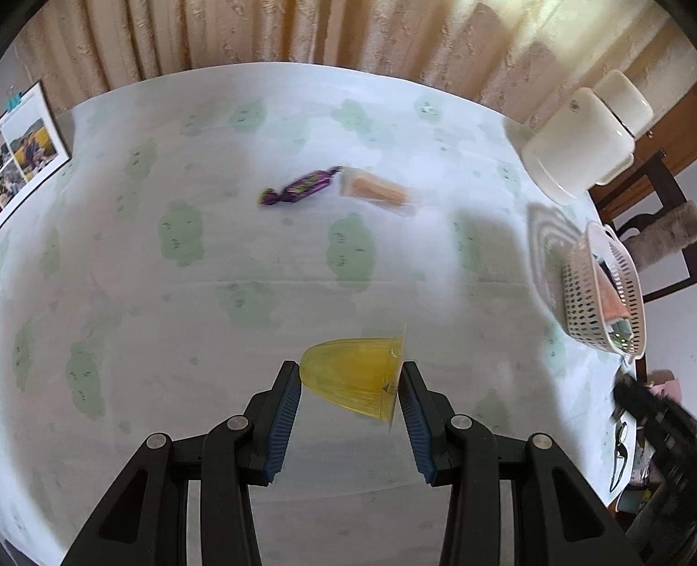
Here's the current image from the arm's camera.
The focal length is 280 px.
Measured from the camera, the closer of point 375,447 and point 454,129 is point 375,447.
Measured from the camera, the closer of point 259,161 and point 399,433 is point 399,433.
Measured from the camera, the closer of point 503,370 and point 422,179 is point 503,370.
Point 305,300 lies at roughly 22 cm from the camera.
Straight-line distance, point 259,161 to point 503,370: 31 cm.
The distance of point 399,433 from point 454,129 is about 38 cm.
